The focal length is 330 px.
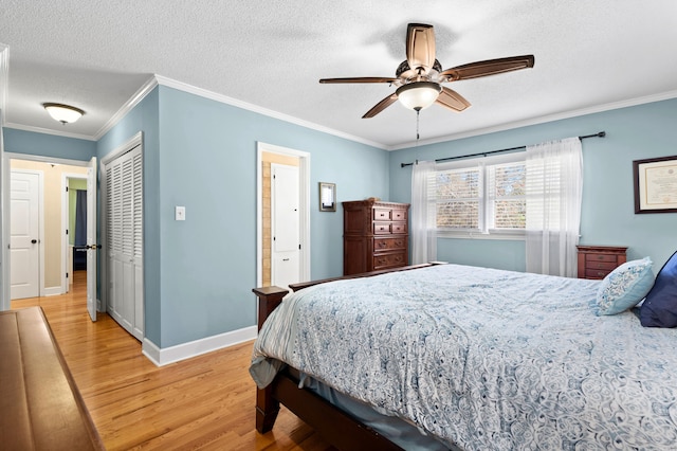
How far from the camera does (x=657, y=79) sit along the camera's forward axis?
2910 mm

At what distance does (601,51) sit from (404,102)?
1602 mm

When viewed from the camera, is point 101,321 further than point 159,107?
Yes

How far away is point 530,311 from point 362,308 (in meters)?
0.78

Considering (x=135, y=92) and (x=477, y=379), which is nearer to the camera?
(x=477, y=379)

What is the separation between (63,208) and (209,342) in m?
4.57

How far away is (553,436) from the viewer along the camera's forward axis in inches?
36.1

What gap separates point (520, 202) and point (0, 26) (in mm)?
5022

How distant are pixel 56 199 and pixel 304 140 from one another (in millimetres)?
4744

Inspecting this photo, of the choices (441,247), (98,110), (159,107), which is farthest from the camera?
(441,247)

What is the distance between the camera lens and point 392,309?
1489 mm

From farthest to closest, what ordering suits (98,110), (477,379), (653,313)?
(98,110) → (653,313) → (477,379)

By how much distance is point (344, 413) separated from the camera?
1.54 metres

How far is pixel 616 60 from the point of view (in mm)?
2568

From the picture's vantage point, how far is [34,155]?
13.9 ft

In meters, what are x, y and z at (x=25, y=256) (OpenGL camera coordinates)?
(-5.11, -0.51, -5.34)

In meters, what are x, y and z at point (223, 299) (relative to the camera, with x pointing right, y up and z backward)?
(-1.17, -0.75, -3.33)

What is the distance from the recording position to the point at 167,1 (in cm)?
191

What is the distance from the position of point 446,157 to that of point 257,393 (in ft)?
13.2

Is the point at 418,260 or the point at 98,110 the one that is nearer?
the point at 98,110

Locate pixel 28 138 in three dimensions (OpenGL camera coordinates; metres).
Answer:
(-4.01, 1.13, -4.21)

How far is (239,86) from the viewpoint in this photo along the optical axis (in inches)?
121

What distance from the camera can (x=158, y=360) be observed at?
2891 mm
